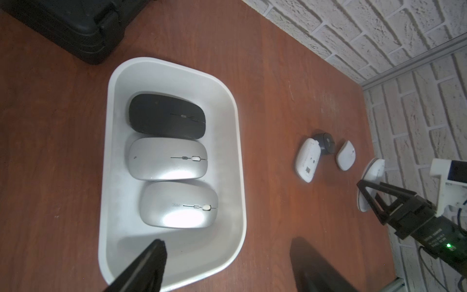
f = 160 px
Measured from the fingertips, the black case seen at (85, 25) is 24.5 centimeters away.
The Euclidean distance from the gripper fingertips to the silver mouse seen at (175, 205) is 14.5 centimeters.
The black mouse seen at (163, 116) is positioned to the gripper's left.
Aligning the fingers with the black mouse seen at (163, 116), as seen in the wrist camera, takes a vertical move of 2.3 centimeters up.
The forward distance from the fingertips along the gripper's pointing direction to the black mouse seen at (163, 116) is 16.6 centimeters.
